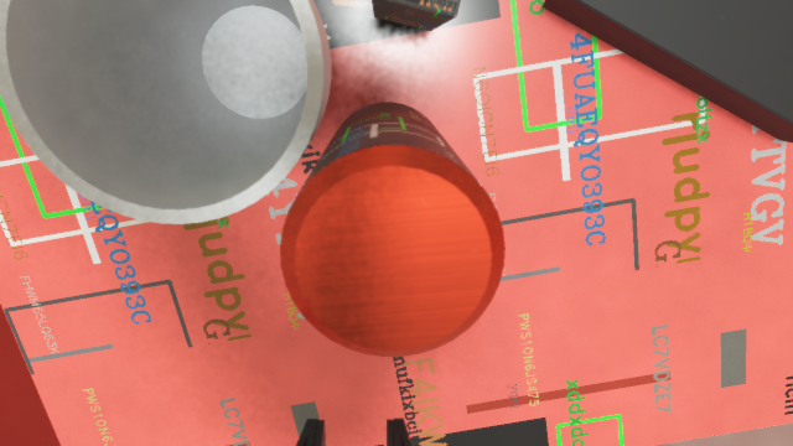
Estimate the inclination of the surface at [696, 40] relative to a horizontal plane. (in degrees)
0
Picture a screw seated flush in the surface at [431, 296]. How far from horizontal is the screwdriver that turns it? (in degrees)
90
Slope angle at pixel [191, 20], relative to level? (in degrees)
79
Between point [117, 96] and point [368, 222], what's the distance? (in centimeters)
11.0
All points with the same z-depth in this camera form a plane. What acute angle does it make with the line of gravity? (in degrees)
73
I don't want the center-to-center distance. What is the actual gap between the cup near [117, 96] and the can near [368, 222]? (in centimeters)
0.4
